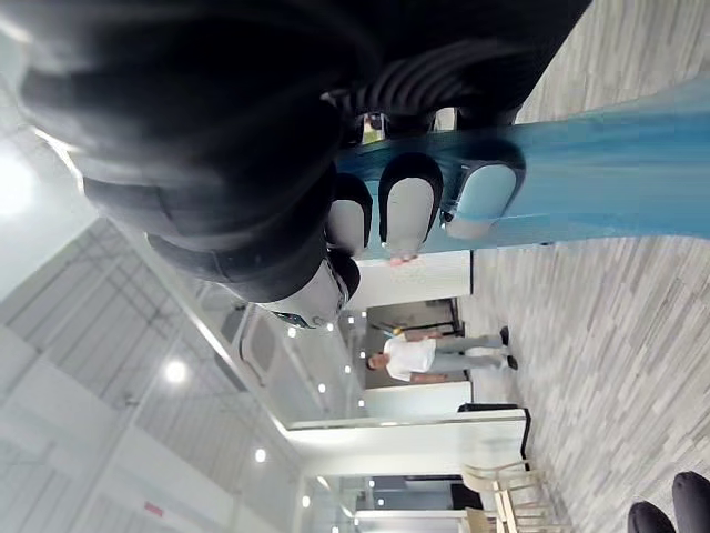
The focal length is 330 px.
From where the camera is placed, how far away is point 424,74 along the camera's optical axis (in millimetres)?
67

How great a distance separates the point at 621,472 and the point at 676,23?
1.94 metres

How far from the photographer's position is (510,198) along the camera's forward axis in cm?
10.9

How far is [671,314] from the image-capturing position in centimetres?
120.3

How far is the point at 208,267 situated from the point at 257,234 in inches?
0.54

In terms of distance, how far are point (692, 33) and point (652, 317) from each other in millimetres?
964

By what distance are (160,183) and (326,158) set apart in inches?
1.12

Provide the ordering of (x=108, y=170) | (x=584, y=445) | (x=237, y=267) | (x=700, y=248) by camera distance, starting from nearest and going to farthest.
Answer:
(x=108, y=170)
(x=237, y=267)
(x=700, y=248)
(x=584, y=445)

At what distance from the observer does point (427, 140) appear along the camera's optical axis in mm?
103

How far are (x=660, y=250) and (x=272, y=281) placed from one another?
1635mm

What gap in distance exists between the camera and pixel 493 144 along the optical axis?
10.0 cm

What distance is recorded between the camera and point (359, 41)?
5.1 cm

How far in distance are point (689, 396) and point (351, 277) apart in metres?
1.65

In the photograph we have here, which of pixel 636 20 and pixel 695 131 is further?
pixel 636 20

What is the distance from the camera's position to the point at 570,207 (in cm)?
10.7

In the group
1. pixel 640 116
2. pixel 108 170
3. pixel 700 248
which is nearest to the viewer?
pixel 108 170

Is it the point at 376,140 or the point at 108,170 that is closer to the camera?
the point at 108,170

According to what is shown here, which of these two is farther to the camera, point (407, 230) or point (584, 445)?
point (584, 445)

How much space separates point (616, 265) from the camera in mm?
1501

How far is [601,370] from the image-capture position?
1754mm

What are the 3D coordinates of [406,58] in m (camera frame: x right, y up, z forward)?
(0.011, 0.041, 0.062)

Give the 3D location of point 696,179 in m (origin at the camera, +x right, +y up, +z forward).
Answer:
(0.101, 0.029, 0.094)

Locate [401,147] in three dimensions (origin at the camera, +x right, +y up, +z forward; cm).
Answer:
(1.7, 4.1, 10.4)
